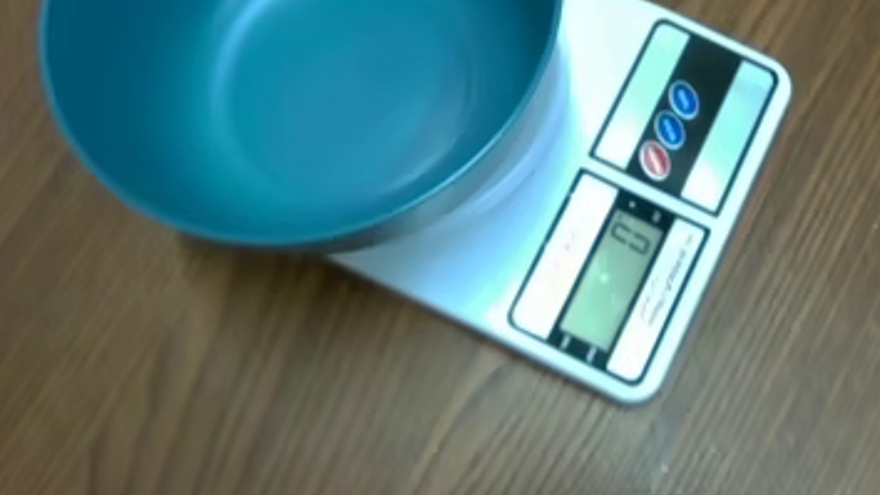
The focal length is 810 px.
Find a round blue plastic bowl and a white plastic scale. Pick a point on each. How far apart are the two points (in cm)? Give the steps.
Round blue plastic bowl: pixel (302, 11), depth ≈ 31.9 cm
White plastic scale: pixel (568, 262), depth ≈ 30.7 cm
Difference across the image ≈ 14.4 cm
Depth difference = 31.9 − 30.7 = 1.2 cm
Straight-line distance = √(difference across the image² + depth difference²) = √(14.4² + 1.2²) = 14.4 cm
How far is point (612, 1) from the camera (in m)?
0.333
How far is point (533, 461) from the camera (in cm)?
30.8
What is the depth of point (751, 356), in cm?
31.3
